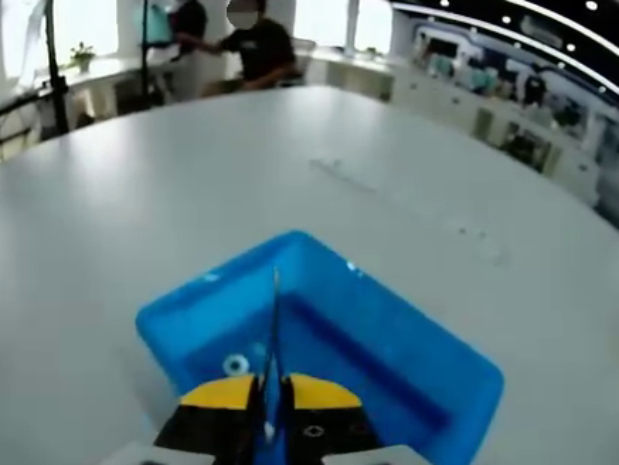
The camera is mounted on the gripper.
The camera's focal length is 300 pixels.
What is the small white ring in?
The blue tray
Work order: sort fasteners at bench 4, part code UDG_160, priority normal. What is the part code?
The part code is UDG_160.
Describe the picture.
A gripper with yellow and black parts reaches over a blue tray on a white table, with a seated person and bright windows in the background.
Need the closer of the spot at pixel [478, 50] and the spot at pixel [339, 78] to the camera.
The spot at pixel [339, 78]
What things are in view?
Blue tray, white ring, gripper, white table, person, plant, windows, ceiling lights
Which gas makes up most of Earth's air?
Nitrogen
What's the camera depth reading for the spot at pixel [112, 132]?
481mm
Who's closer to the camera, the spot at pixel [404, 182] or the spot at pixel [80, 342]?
The spot at pixel [80, 342]
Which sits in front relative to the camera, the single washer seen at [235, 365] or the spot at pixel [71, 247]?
The single washer seen at [235, 365]
